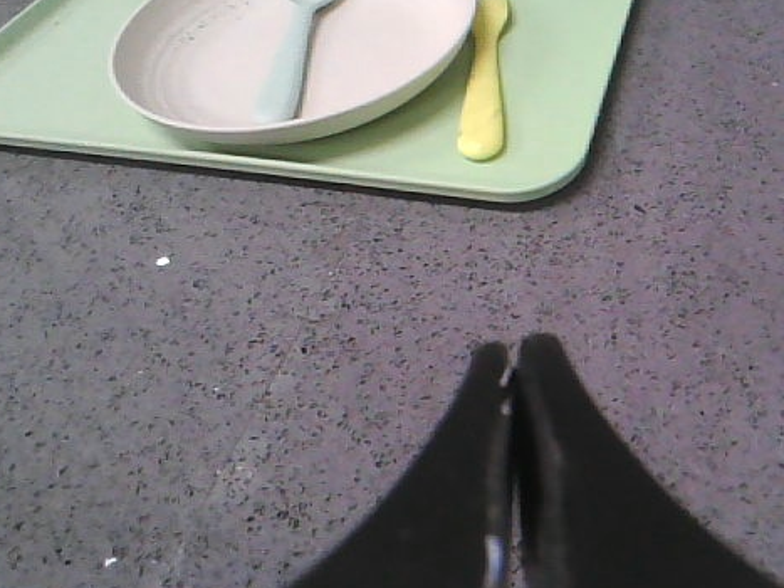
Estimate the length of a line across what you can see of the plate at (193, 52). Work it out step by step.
Physical size ≈ 19.1 cm
Edge pixels: (111, 74), (474, 6)
Apparent size = √((474 - 111)² + (74 - 6)²) = 369 px
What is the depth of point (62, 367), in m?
0.326
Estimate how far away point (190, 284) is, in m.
0.353
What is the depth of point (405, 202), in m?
0.379
